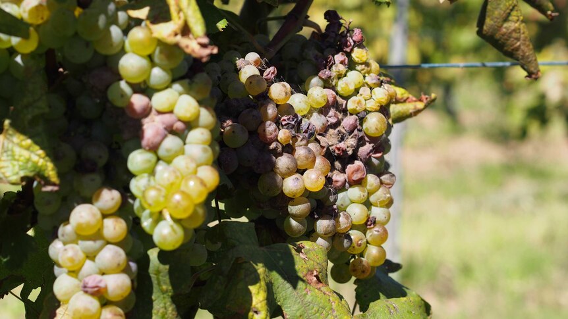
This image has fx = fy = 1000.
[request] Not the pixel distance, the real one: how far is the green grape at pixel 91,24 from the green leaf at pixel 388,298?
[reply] approx. 24.2 cm
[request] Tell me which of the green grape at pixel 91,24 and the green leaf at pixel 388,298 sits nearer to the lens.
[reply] the green grape
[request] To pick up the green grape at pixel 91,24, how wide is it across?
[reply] approx. 1.3 cm
